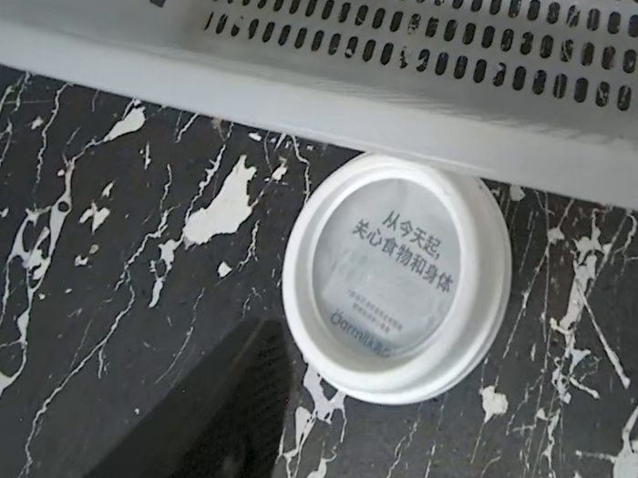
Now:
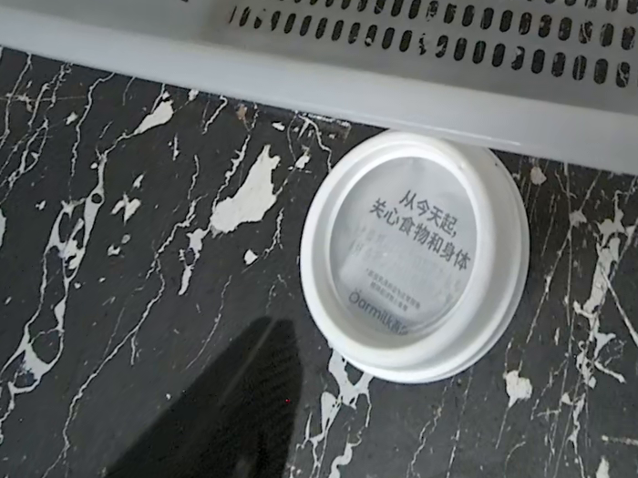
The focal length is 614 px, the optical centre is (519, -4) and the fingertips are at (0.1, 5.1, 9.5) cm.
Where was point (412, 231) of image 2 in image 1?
[395, 252]
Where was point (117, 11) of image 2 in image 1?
[87, 17]
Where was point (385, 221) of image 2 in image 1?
[368, 242]
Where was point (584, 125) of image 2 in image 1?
[567, 156]
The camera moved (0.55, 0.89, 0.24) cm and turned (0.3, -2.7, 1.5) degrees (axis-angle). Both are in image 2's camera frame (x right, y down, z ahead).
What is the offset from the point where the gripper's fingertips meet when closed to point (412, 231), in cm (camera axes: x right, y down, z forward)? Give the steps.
In image 1: (395, 252)
Lens distortion: small
Corrected for the turn = (395, 252) rotated by (-0.3, 2.7, -1.5) degrees = (431, 256)
Parallax in y = 256 − 231 = 25 px
Pixels from centre = 256 − (-4) = 260 px
Depth = (focal length × move down − pixels from centre × move ahead) ÷ parallax = (614 × 0.89 − 260 × 0.24) ÷ 25 = (546.46 − 62.4) ÷ 25 = 484.06 ÷ 25 = 19.4 cm
Right of the camera ≈ -3.4 cm
Down from the camera ≈ 6.9 cm
From the fingertips = (right, down, depth) − fingertips = (-3.4, 6.9, 19.4) − (0.1, 5.1, 9.5) = (-3.5, 1.8, 9.9) cm
Between the fingers? no
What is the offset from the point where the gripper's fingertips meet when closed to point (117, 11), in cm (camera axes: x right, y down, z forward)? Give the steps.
In image 1: (87, 17)
Lens distortion: small
Corrected for the turn = (87, 17) rotated by (-0.3, 2.7, -1.5) degrees = (130, 30)
Parallax in y = 30 − 11 = 19 px
Pixels from centre = 30 − (-4) = 34 px
Depth = (focal length × move down − pixels from centre × move ahead) ÷ parallax = (614 × 0.89 − 34 × 0.24) ÷ 19 = (546.46 − 8.16) ÷ 19 = 538.3 ÷ 19 = 28.3 cm
Right of the camera = (x − centre x) × depth ÷ focal length = (117 − 519) × 28.3 ÷ 614 = -18.5 cm
Down from the camera = (y − centre y) × depth ÷ focal length = (11 − (-4)) × 28.3 ÷ 614 = 0.7 cm
From the fingertips = (right, down, depth) − fingertips = (-18.5, 0.7, 28.3) − (0.1, 5.1, 9.5) = (-18.6, -4.4, 18.8) cm
Between the fingers? no
